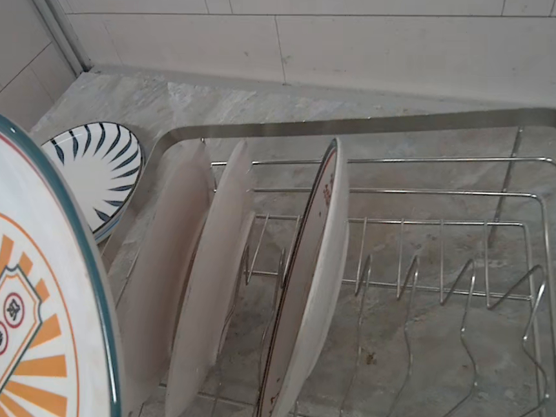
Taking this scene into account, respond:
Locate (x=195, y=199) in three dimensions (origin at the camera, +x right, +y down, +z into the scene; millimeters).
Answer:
(-51, -4, 260)

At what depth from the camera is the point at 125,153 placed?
535mm

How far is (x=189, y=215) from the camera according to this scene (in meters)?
0.254

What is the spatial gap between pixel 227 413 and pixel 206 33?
478 millimetres

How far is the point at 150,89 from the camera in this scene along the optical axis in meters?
0.652

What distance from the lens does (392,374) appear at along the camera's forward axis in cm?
33.3

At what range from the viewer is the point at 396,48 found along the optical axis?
52.4 cm

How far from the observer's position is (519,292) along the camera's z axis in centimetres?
36.1

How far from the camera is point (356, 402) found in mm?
324

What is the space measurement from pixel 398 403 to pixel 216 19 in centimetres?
49.1

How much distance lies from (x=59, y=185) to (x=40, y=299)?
49 mm

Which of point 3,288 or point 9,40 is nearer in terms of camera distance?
point 3,288

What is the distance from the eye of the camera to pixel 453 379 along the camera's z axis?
32.5 centimetres

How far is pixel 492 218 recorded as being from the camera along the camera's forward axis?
406 millimetres

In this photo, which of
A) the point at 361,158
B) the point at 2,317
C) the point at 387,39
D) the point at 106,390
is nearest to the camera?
the point at 106,390

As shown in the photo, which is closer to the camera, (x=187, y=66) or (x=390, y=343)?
(x=390, y=343)

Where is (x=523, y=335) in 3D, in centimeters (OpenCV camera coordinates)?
(17.5, 8.9, 33.6)

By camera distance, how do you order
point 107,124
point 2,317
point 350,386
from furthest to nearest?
point 107,124
point 350,386
point 2,317

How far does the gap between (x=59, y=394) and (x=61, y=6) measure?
737 millimetres

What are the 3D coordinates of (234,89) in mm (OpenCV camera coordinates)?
(-64, -146, 606)

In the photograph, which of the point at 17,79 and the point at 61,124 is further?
the point at 17,79

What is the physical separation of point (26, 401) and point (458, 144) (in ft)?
1.424

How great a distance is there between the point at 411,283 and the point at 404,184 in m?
0.105
